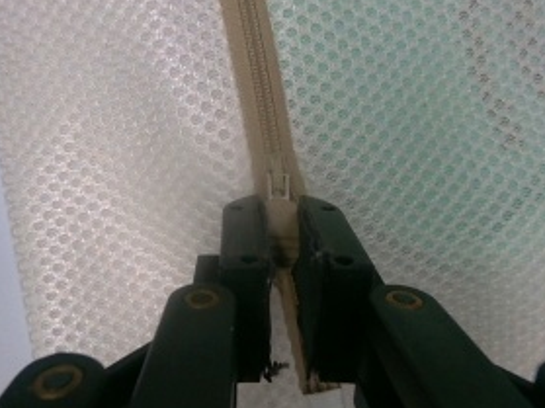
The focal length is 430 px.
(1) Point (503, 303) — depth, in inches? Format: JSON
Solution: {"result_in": 5.3}
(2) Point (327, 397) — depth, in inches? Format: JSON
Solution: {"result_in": 4.7}
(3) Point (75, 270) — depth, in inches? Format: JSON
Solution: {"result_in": 5.0}
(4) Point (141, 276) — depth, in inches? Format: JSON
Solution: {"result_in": 5.0}
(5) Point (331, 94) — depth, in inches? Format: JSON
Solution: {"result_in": 5.2}
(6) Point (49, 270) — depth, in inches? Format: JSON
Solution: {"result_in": 4.9}
